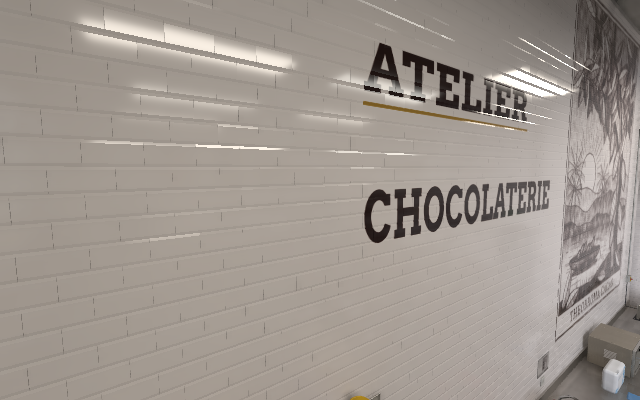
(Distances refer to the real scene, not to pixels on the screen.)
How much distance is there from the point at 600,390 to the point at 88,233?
15.710 ft

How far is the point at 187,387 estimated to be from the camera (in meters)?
1.013

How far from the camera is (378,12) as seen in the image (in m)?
1.391

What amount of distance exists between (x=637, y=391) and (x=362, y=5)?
472.3 centimetres

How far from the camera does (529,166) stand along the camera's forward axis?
8.068 feet

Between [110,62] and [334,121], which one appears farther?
[334,121]

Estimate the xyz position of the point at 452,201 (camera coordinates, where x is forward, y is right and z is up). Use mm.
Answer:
(1849, 841, -10)

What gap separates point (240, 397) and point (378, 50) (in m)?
1.622

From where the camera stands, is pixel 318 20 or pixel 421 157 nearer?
pixel 318 20

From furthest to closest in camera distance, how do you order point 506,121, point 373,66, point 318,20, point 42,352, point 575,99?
point 575,99
point 506,121
point 373,66
point 318,20
point 42,352

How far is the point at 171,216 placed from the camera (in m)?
0.948

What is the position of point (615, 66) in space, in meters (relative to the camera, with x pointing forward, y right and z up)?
(3.699, 3.751, 1.695)

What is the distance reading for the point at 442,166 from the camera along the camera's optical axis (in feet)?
5.789

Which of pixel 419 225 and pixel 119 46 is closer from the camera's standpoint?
pixel 119 46

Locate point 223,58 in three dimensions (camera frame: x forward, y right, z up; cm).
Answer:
(100.7, -33.3, 48.9)

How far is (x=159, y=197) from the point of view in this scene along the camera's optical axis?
0.924 meters

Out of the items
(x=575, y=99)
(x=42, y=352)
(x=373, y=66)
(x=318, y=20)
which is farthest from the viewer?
(x=575, y=99)

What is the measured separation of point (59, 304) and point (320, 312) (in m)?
0.912

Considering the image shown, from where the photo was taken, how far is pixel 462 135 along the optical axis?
1862mm

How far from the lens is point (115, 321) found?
0.881 m

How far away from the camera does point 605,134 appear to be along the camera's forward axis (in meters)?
3.654

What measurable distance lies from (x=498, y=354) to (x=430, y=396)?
0.905 meters

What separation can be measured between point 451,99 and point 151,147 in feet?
5.384
